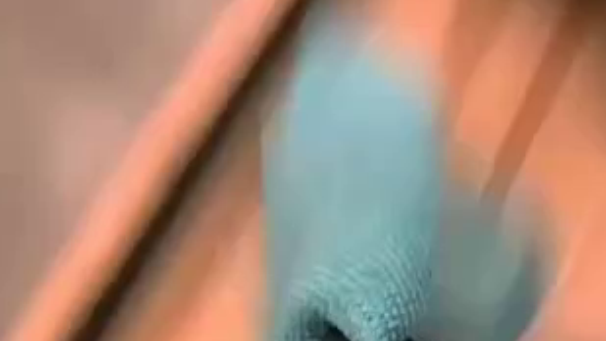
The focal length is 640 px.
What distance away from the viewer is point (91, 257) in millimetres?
311

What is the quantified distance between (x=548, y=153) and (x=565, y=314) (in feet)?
0.265

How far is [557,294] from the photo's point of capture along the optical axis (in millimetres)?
294

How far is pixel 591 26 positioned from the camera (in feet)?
1.123

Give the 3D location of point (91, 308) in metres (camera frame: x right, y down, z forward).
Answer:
(-0.105, 0.068, 0.309)

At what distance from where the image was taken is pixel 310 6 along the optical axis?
36.0 cm

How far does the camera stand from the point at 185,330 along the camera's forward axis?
307mm

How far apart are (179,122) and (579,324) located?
0.215 metres

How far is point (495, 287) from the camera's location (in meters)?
0.292

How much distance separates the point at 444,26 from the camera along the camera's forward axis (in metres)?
0.350

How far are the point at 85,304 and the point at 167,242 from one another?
5.0 centimetres

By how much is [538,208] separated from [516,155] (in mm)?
29

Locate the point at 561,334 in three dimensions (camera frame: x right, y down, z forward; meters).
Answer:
(0.121, 0.076, 0.287)

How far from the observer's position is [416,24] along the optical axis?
1.156 feet

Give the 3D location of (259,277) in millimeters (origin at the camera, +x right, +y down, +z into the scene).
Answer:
(-21, 53, 310)

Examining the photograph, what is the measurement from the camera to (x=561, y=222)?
0.305 meters
